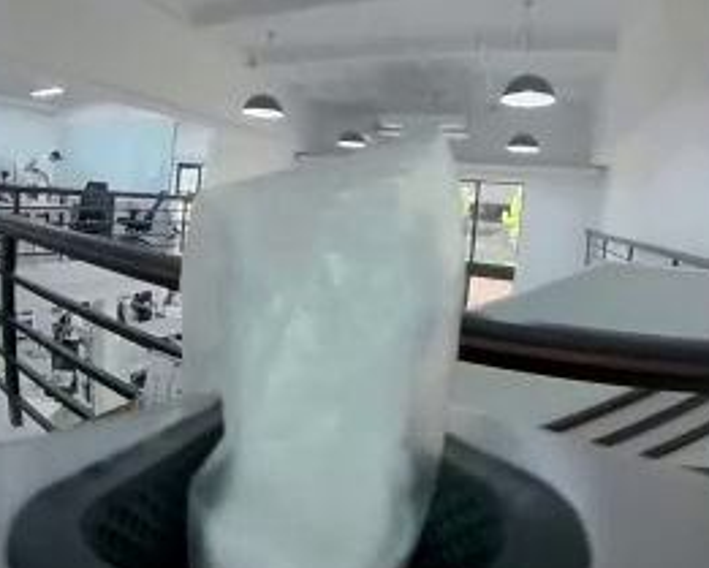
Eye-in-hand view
Input: How far is pixel [425, 23] from me, looking through this camera, in cm? Tell me briefly.
Output: In camera coordinates, pixel [425, 23] has a depth of 446 cm.
Input: Guess how far pixel [658, 80] is from the lens. [cm] Tell me briefly.
Output: Pixel [658, 80] appears at a camera distance of 306 cm.
Input: In this picture, how far from the camera is pixel [58, 12], in cm? Tell me briefly.
Output: From the viewpoint of this photo, pixel [58, 12] is 318 cm away.
Input: I want to know how far pixel [137, 74] is from the camera. [cm] Tell me briefly.
Output: Relative to the camera, pixel [137, 74] sits at a depth of 425 cm.
Input: Is the distance from the camera to pixel [536, 88] smaller than the distance from the camera to pixel [664, 278]? Return a boolean.
Output: False
